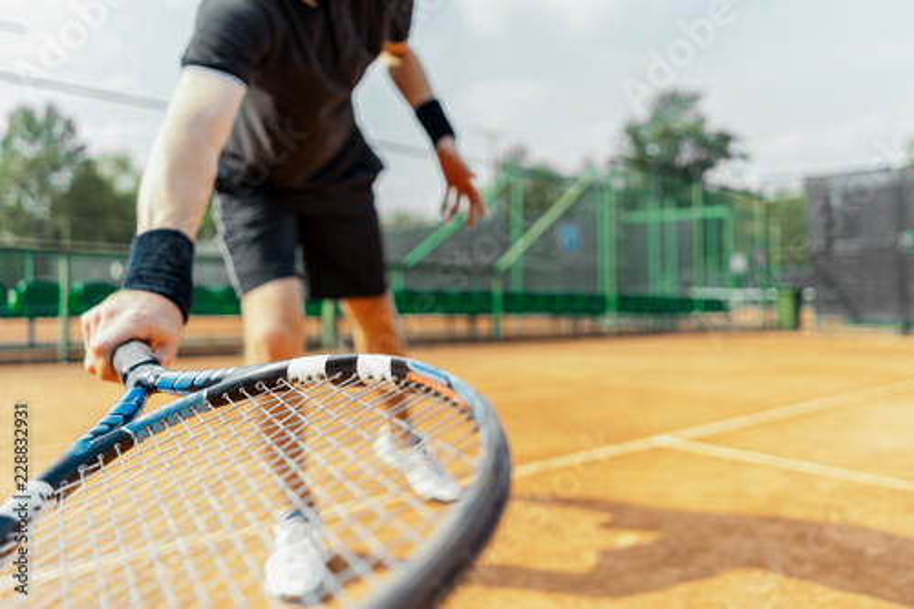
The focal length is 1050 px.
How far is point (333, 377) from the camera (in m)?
1.351
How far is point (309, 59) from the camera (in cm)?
196.0
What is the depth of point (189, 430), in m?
1.393
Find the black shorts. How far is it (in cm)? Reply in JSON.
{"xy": [304, 244], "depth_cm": 239.7}
